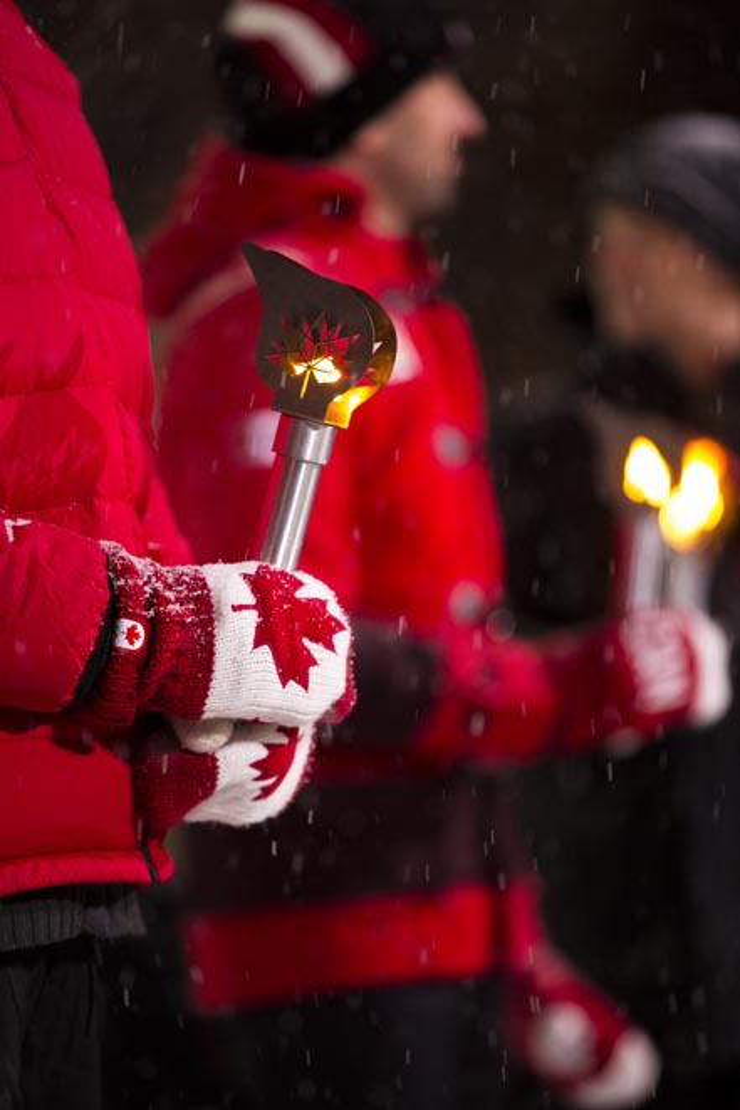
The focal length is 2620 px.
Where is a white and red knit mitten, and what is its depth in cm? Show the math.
Position in the image: (222, 645)
Opposite edges: (114, 635), (346, 655)
Span in pixels = √((346 − 114)² + (655 − 635)²) = 233 px
Real span ≈ 15.2 cm
Depth = focal length × real span ÷ span in pixels = 2620 × 15.2 ÷ 233 = 170.9 cm
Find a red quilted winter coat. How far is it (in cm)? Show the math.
Position in the image: (385, 565)
Opposite edges: (291, 168), (378, 981)
Span in pixels = √((378 − 291)² + (981 − 168)²) = 818 px
Real span ≈ 77.2 cm
Depth = focal length × real span ÷ span in pixels = 2620 × 77.2 ÷ 818 = 247.3 cm
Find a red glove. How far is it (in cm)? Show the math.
Position in the image: (579, 687)
Opposite edges: (432, 714), (727, 660)
Span in pixels = √((727 − 432)² + (714 − 660)²) = 300 px
Real span ≈ 30.2 cm
Depth = focal length × real span ÷ span in pixels = 2620 × 30.2 ÷ 300 = 263.7 cm
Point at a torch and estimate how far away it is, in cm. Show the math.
Position in the image: (309, 382)
Opposite edges: (289, 566), (323, 277)
Span in pixels = √((323 − 289)² + (566 − 277)²) = 291 px
Real span ≈ 20.1 cm
Depth = focal length × real span ÷ span in pixels = 2620 × 20.1 ÷ 291 = 181.0 cm
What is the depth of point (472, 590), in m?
2.51
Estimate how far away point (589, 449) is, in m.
3.02
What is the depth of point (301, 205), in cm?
247.6
